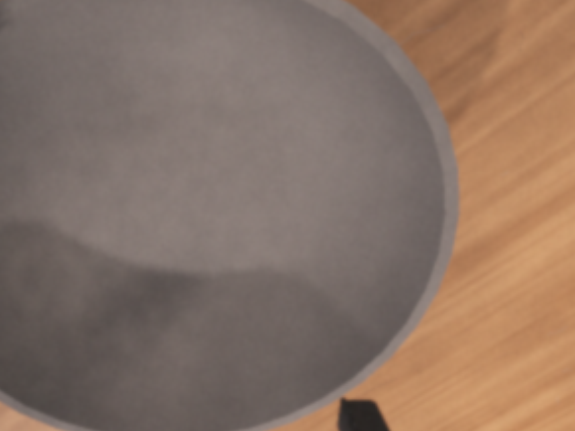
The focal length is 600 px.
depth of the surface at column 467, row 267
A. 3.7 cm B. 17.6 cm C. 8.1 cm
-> B
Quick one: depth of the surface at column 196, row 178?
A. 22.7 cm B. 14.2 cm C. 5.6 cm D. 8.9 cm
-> B
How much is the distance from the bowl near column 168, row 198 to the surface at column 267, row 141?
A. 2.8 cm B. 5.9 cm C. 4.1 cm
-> A
